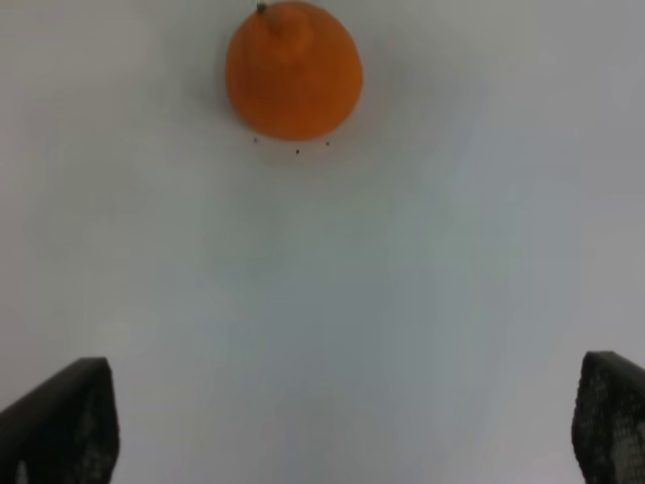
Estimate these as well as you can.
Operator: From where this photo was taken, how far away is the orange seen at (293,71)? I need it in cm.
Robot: approx. 34.7 cm
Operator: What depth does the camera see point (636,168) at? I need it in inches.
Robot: approx. 15.6 in
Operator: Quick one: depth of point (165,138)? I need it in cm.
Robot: approx. 41.0 cm
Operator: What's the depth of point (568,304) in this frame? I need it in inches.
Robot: approx. 14.5 in
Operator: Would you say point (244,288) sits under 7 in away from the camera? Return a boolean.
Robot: false
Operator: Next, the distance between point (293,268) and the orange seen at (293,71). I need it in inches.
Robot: approx. 4.6 in
